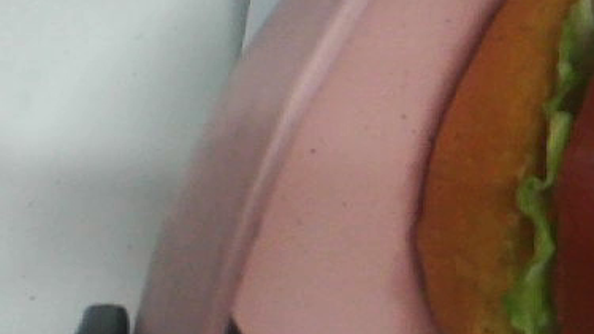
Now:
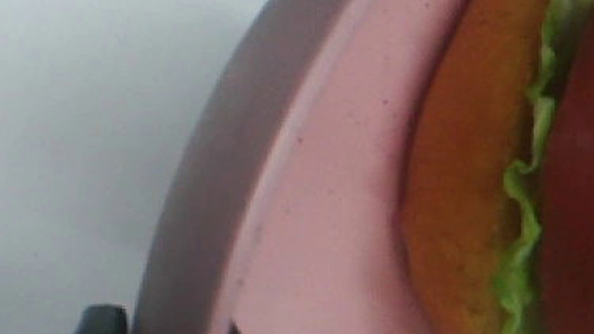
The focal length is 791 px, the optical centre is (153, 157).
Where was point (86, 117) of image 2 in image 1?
out of view
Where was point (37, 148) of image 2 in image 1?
out of view
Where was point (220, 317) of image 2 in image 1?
moved
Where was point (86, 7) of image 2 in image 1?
out of view
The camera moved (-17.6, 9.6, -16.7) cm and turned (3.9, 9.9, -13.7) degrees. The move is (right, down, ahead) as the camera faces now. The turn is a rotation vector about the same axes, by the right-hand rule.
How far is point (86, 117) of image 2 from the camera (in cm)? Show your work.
Same point in image 1: out of view, so can't triangulate
Depth by eye ≈ 27.4 cm
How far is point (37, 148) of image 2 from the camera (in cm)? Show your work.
Same point in image 1: out of view, so can't triangulate
Depth by eye ≈ 26.6 cm
